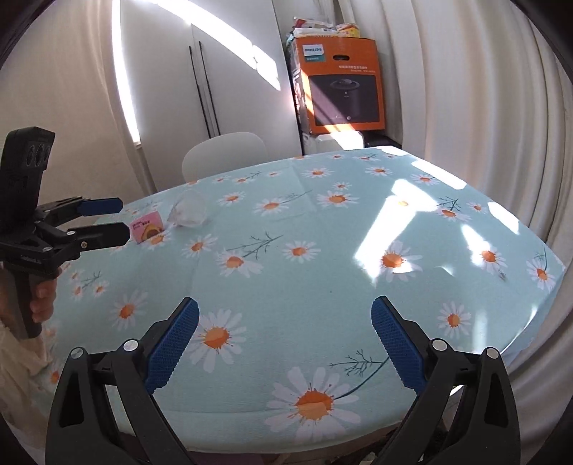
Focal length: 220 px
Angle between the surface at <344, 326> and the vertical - 90°
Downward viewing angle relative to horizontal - 33°
